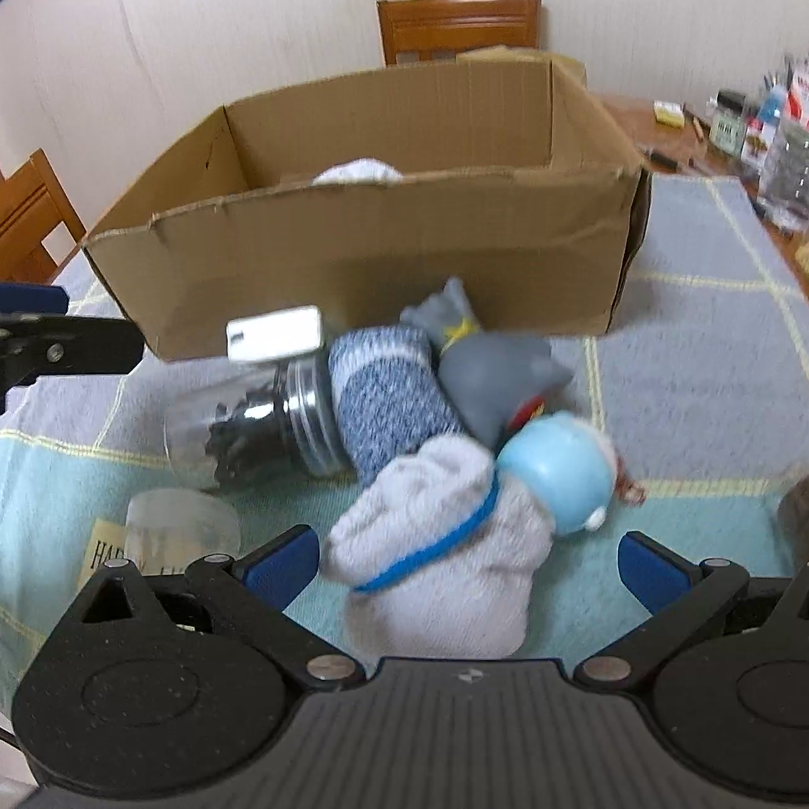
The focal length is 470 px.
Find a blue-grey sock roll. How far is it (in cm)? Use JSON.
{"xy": [390, 406], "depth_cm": 16.7}
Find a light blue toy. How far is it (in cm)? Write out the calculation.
Position in the image: (564, 460)
Opposite edges: (527, 423), (606, 514)
Apparent span = sqrt((606 - 527)**2 + (514 - 423)**2) = 121 px
True span ~ 4.6 cm
Depth = focal length * true span / apparent span = 470 * 4.6 / 121 = 17.9 cm
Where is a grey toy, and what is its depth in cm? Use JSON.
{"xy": [498, 378], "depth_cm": 19.3}
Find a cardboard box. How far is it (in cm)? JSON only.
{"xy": [522, 194], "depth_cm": 17.4}
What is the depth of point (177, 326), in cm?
23.3
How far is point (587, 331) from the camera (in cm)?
24.9
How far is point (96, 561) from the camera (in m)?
0.19
